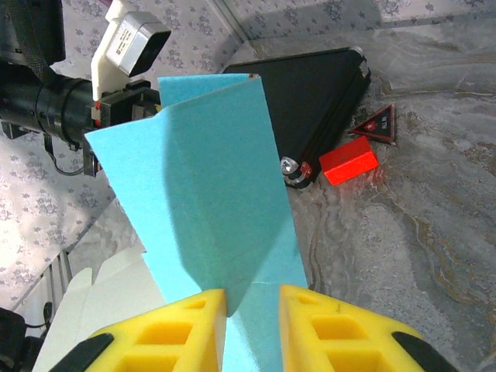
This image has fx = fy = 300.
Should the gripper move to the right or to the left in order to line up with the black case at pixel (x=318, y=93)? right
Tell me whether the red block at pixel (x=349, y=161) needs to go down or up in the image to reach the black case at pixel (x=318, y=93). up
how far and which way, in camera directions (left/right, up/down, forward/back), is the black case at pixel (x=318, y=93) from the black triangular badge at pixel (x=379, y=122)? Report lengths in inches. left: 3.0, up: 1.6 and forward: 0.3
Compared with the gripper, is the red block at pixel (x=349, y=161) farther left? no
